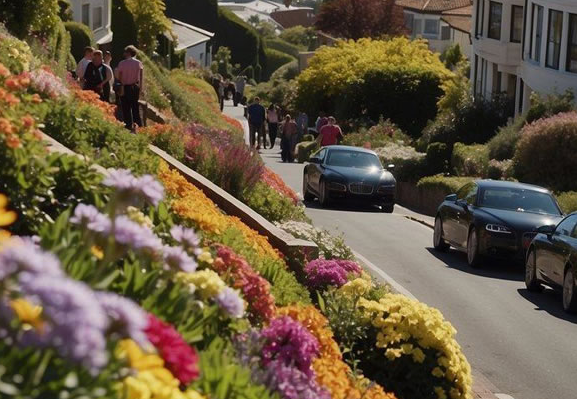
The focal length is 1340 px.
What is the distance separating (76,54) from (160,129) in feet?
84.9

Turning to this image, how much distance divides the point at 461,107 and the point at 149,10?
2078cm

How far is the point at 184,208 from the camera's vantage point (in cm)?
939

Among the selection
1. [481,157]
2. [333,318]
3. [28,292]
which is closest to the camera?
[28,292]

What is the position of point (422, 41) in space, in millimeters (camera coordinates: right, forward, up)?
(6370, 63554, 7511)

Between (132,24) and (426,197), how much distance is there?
30.1m

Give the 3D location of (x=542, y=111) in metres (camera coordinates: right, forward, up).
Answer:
(6.97, 36.93, 2.42)

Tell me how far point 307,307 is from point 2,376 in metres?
4.54

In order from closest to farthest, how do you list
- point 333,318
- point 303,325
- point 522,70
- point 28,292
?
point 28,292 → point 303,325 → point 333,318 → point 522,70

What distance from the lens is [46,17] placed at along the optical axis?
2580 cm

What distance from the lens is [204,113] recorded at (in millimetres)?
40516

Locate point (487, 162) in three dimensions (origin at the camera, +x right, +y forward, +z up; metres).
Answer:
(5.37, 36.31, 1.00)

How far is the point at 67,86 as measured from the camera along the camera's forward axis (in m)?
15.9

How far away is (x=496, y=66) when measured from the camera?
49062 millimetres

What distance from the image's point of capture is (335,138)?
37.5 meters

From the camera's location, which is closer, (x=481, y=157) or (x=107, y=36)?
(x=481, y=157)

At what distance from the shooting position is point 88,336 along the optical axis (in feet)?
11.2

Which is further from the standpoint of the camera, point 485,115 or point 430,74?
point 430,74

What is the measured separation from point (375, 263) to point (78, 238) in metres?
15.0

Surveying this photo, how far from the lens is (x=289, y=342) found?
22.0 feet

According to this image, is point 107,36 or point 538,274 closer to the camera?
point 538,274

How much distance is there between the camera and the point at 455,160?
129 feet

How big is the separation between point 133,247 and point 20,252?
136cm
